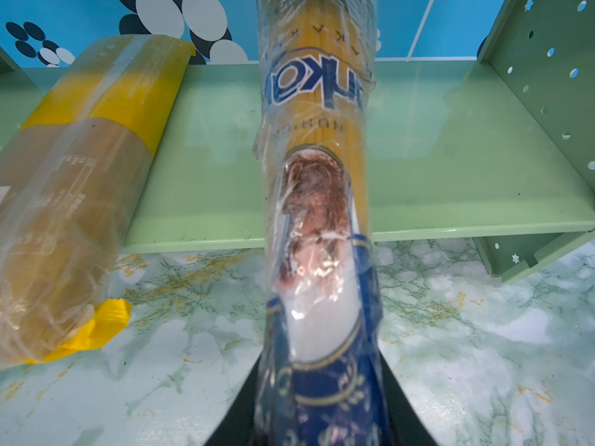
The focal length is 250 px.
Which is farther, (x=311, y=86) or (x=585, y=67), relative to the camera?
(x=585, y=67)

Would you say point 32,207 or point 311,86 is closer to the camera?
point 311,86

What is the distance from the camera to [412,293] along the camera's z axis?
0.256 m

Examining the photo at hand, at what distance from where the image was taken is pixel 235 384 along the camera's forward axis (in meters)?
0.233

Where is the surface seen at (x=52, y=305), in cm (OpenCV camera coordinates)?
(-10.1, 3.1, 11.7)

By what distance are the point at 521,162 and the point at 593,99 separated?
57 millimetres

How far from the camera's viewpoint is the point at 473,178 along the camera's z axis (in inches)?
6.67

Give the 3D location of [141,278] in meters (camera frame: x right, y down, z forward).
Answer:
(-0.164, 0.054, 0.288)

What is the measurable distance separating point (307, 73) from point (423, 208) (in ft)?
0.377

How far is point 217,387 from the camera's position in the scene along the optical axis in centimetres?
23.3

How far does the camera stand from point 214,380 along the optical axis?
0.235 m

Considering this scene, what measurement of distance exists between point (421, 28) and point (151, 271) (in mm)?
457

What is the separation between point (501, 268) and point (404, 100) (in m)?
0.200

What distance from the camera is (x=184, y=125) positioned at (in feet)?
0.699

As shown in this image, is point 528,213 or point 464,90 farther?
point 464,90

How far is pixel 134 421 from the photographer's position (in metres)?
0.227

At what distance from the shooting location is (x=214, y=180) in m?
0.183
